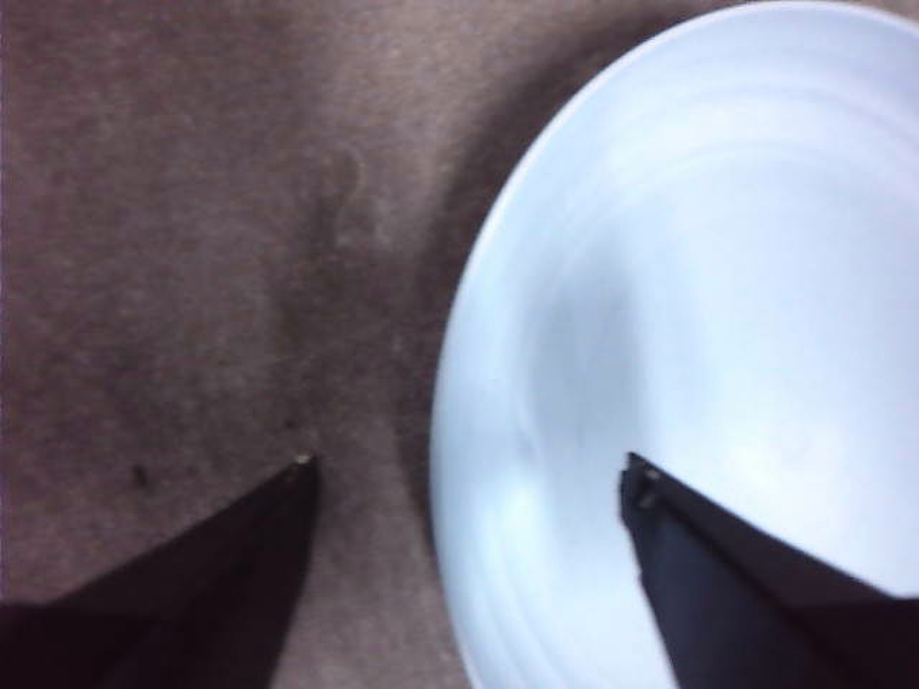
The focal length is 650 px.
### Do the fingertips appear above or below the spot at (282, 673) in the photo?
above

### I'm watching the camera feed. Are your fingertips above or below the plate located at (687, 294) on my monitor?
below

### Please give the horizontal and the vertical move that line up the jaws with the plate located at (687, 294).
0.053 meters to the right / 0.026 meters up

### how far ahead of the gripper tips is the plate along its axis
~0.052 meters

